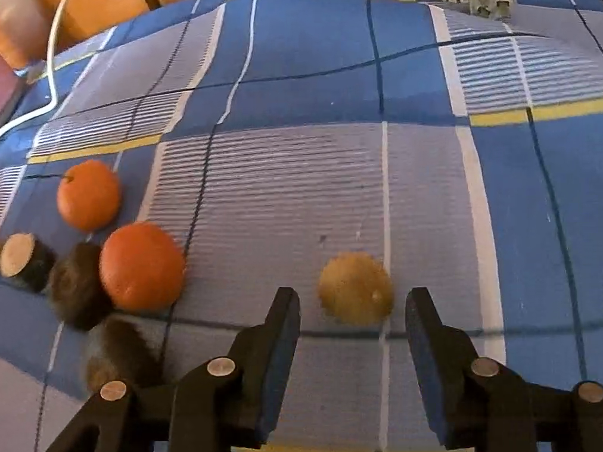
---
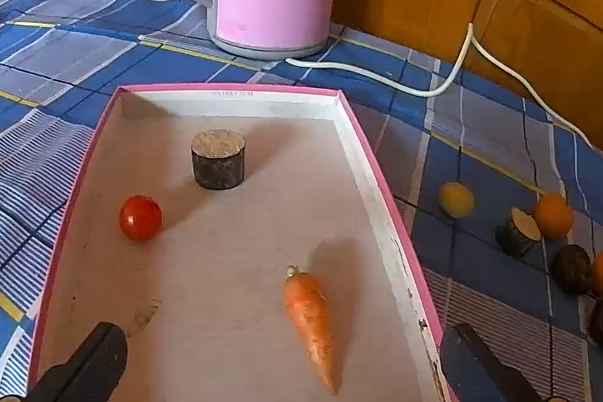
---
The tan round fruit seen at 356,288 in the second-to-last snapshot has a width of 2.6 cm.
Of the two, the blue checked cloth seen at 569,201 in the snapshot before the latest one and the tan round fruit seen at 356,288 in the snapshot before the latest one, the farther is the blue checked cloth.
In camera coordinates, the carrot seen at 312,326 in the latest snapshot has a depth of 17.1 cm.
